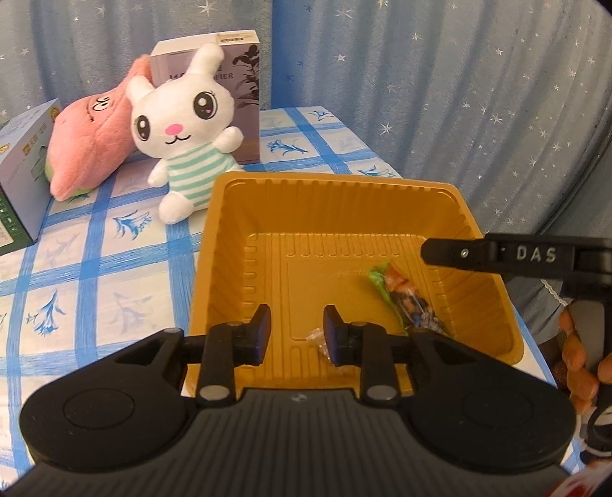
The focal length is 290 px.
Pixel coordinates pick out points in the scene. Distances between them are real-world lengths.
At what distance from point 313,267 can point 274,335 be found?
85mm

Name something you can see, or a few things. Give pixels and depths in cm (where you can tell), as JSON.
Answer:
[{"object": "green-tipped packet", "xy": [406, 298], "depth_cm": 25.3}, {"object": "clear-wrapped sweet", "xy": [319, 338]}, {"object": "orange tray", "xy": [460, 296], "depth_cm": 26.5}]

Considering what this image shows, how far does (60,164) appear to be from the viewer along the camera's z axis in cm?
26.5

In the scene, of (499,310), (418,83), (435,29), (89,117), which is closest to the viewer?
(499,310)

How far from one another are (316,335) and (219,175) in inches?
7.70

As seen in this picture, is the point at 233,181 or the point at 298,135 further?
the point at 298,135

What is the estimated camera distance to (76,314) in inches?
9.03

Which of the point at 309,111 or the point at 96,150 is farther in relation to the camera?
the point at 309,111

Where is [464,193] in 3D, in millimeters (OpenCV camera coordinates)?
(563, -166, 844)

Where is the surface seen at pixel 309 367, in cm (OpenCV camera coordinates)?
(0.9, 10.8, 23.0)

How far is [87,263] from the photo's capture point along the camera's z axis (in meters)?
0.27

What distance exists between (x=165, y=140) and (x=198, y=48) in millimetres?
115

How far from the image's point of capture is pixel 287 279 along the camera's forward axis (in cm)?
28.3

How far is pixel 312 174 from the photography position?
288mm

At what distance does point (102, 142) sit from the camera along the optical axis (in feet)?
0.99

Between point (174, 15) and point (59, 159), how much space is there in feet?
1.04

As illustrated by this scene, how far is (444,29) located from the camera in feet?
1.34

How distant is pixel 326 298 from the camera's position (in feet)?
0.90
